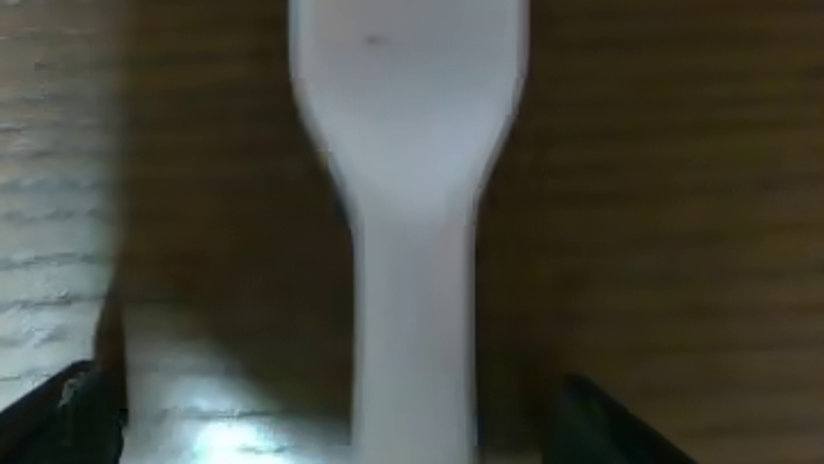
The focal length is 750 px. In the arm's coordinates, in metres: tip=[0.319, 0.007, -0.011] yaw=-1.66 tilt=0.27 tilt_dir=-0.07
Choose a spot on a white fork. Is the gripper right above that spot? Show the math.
White fork: pixel (412, 93)
Going straight down, the gripper lands at: (320, 416)
Offset right in the image ≈ 0.010 m
Offset up in the image ≈ 0.044 m
Image right, in the arm's axes = (cos(yaw), sin(yaw)) = (cos(-1.66), sin(-1.66)) = (-0.089, -0.996)
Image up, in the arm's axes = (-sin(yaw), cos(yaw)) = (0.996, -0.089)
Move = offset right × image right + offset up × image up = 0.010 × (-0.089, -0.996) + 0.044 × (0.996, -0.089) = (0.043, -0.014) m
Target = tip + move = (0.319, 0.007) + (0.043, -0.014) = (0.362, -0.007) m
Distance to move = √(0.043² + (-0.014)²) = 0.045 m
Lined up (within 0.02 m)? 0.045 ≥ 0.02, so no
